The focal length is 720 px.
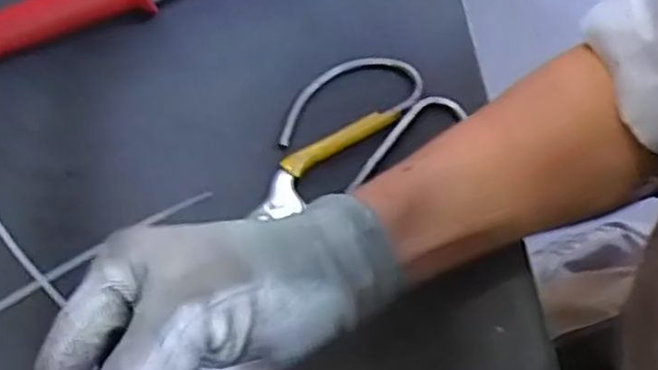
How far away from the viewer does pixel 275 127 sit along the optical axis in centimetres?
41.8

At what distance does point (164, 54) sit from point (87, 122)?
0.205ft

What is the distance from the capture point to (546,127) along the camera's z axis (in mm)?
326

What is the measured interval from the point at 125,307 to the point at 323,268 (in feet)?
0.24

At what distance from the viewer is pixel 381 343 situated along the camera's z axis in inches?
14.05

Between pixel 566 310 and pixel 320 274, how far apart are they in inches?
7.72

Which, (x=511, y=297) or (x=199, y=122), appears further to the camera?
(x=199, y=122)

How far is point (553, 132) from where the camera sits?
1.063 feet

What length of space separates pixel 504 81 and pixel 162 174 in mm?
1075

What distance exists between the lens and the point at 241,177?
0.40 meters

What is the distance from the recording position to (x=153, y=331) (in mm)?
249

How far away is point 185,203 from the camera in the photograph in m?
0.40

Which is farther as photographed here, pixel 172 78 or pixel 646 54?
pixel 172 78

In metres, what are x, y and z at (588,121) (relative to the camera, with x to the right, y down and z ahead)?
(0.121, -0.029, 0.326)

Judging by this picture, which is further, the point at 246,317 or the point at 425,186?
the point at 425,186

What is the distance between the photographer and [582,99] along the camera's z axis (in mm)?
333

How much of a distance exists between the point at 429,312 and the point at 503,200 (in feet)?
0.25

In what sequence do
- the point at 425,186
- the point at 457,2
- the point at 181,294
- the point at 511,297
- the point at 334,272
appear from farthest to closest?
1. the point at 457,2
2. the point at 511,297
3. the point at 425,186
4. the point at 334,272
5. the point at 181,294

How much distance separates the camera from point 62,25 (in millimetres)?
452

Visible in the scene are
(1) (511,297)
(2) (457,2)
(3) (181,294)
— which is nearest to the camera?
(3) (181,294)

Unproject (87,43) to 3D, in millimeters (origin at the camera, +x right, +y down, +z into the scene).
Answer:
(-153, -90, 466)

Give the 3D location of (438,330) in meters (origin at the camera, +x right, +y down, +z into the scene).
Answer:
(0.054, 0.072, 0.357)

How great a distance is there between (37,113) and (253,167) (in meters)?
0.14
